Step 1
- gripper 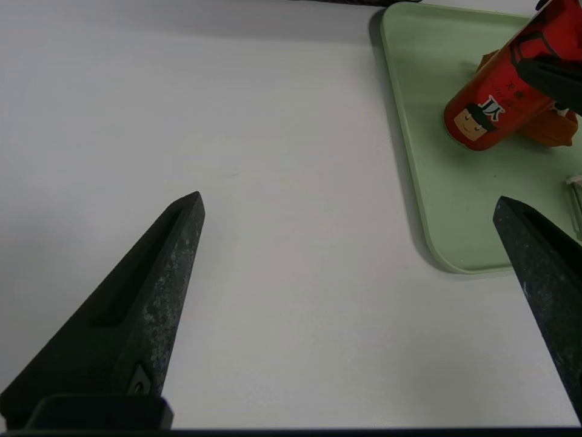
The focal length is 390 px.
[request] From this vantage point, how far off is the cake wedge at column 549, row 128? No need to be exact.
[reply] 337 millimetres
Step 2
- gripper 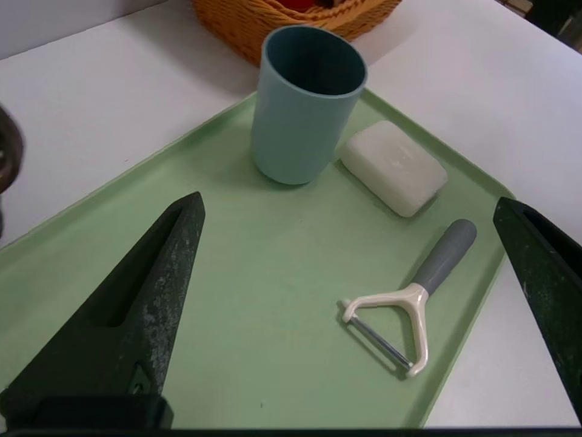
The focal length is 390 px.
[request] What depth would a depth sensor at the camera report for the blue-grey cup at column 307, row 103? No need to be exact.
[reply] 245 millimetres
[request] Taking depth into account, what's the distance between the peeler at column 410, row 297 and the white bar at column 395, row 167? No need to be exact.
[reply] 113 millimetres
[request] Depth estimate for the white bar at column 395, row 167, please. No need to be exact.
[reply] 328 millimetres
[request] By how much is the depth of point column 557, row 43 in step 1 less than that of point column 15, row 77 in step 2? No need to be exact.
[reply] 116 millimetres
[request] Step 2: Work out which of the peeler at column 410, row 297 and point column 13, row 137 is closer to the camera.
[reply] point column 13, row 137
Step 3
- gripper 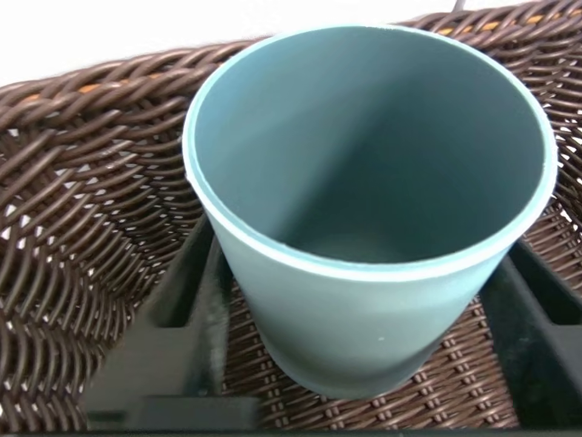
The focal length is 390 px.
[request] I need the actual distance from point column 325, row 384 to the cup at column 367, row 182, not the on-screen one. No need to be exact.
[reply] 68 millimetres
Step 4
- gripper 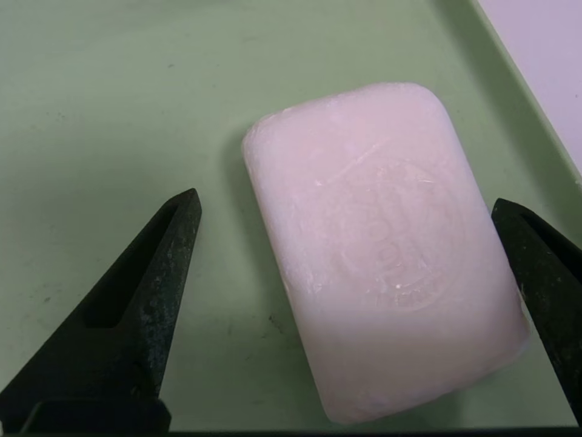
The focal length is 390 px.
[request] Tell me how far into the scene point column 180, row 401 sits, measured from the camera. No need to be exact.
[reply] 116 millimetres
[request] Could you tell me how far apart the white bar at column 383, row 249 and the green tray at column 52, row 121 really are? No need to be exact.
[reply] 112 millimetres
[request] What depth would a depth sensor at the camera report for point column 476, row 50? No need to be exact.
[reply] 135 millimetres
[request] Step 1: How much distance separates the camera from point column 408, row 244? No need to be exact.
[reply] 304 millimetres
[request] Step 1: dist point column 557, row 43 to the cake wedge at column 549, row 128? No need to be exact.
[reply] 134 millimetres
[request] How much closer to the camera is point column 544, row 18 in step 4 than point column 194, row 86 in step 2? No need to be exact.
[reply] 236 millimetres
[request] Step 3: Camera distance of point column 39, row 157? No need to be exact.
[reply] 132 millimetres
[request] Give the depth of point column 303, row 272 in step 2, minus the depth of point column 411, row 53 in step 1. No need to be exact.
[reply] -77 millimetres
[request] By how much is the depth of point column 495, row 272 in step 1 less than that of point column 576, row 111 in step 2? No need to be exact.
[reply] 186 millimetres
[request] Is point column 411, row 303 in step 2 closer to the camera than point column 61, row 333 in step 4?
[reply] no
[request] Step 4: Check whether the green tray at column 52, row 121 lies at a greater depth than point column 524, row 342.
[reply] yes
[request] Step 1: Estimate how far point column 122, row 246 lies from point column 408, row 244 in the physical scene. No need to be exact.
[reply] 207 millimetres
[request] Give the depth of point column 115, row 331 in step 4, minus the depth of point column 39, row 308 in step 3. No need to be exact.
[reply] -60 millimetres
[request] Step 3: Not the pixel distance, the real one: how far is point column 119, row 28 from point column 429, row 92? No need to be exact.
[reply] 97 millimetres
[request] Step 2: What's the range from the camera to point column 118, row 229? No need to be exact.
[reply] 282 millimetres
